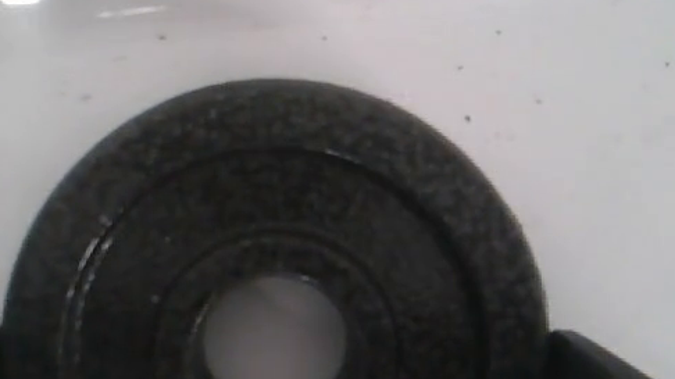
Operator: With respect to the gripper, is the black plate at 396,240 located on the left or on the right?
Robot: Right.
